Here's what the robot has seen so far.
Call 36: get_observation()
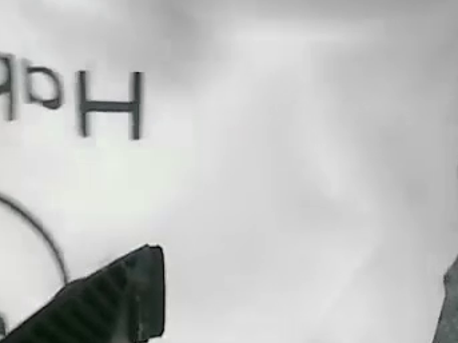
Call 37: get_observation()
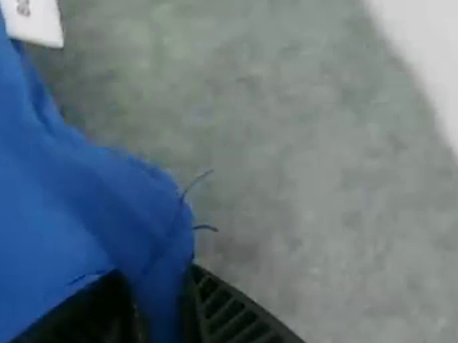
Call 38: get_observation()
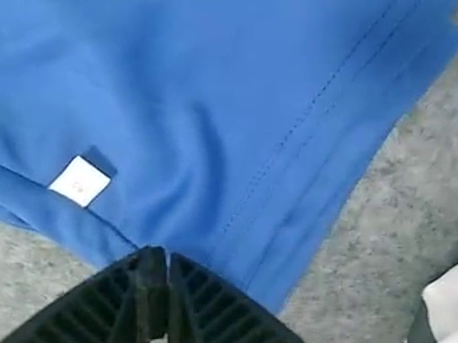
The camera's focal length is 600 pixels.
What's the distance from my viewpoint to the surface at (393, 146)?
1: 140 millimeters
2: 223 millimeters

2: 223 millimeters

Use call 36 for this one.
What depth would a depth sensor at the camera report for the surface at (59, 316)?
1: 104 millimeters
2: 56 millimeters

1: 104 millimeters

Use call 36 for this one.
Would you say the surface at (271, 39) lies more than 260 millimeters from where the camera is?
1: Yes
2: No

2: No

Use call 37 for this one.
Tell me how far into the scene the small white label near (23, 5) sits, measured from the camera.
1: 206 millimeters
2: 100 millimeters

1: 206 millimeters

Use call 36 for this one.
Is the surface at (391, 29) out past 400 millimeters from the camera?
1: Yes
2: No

2: No

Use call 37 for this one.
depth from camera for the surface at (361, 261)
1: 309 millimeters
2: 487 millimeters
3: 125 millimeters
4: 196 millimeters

1: 309 millimeters

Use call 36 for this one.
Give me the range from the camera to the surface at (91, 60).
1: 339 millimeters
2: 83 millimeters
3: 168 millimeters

3: 168 millimeters

